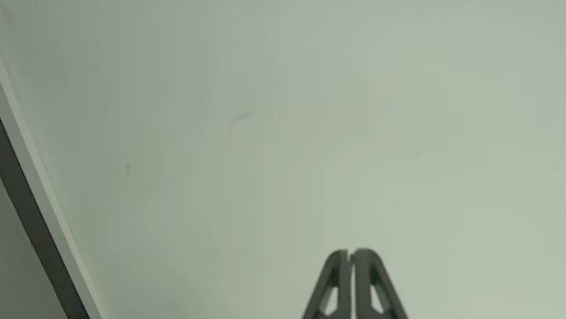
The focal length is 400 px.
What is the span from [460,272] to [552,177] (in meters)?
0.20

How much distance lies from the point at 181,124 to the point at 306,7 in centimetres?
22.4

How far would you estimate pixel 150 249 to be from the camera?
26.44 inches

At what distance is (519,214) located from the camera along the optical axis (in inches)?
21.90

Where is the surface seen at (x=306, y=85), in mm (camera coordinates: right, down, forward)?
(32, -93, 535)

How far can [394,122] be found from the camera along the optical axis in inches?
21.11

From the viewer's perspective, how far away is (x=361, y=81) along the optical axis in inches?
20.60

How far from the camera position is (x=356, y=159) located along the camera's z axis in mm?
562

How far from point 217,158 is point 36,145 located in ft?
0.86

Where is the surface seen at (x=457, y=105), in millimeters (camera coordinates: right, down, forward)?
(228, -72, 515)

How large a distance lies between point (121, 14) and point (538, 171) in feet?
1.91

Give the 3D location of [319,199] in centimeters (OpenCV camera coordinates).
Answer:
(5.5, 5.9, 59.3)

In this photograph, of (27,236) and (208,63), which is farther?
(27,236)

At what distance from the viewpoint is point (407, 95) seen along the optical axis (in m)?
0.52

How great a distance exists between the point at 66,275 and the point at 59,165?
20.9 cm

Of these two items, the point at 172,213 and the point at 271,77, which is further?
the point at 172,213

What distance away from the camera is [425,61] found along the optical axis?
0.50m

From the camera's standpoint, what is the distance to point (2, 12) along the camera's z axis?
0.56 m

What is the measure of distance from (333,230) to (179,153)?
0.25 m

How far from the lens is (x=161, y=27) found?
21.17 inches

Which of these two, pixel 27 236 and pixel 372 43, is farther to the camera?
pixel 27 236
